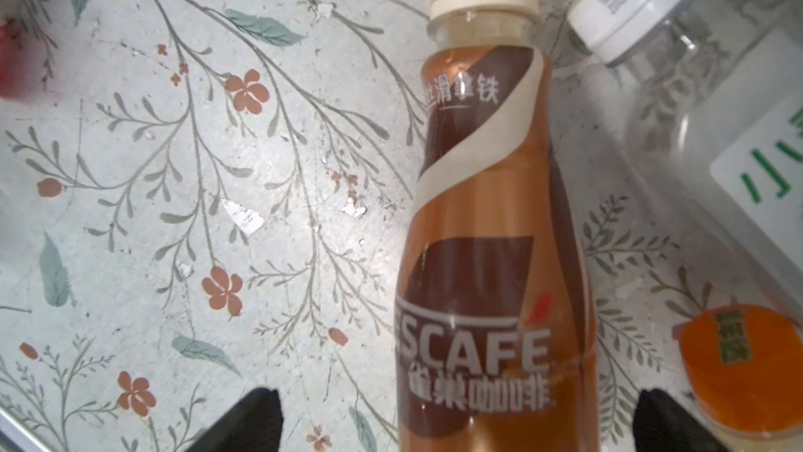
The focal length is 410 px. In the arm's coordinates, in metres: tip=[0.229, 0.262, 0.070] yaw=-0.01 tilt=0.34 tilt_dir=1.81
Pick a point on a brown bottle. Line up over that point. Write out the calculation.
Brown bottle: pixel (493, 317)
Spot straight below the gripper: (455, 406)
Error right in the picture: about 0.009 m
Error up in the picture: about 0.020 m
Picture right, in the arm's axes = (cos(yaw), sin(yaw)) = (cos(-0.01), sin(-0.01)) = (1.000, -0.010)
Picture up, in the arm's axes = (-sin(yaw), cos(yaw)) = (0.010, 1.000)
Move = error right * picture right + error up * picture up = 0.009 * (1.000, -0.010) + 0.020 * (0.010, 1.000) = (0.009, 0.020) m
Target = tip + move = (0.229, 0.262) + (0.009, 0.020) = (0.238, 0.282) m
Length of the move = sqrt(0.009^2 + 0.020^2) = 0.022 m
Lined up already (within 0.02 m)? 0.022 >= 0.02, so no
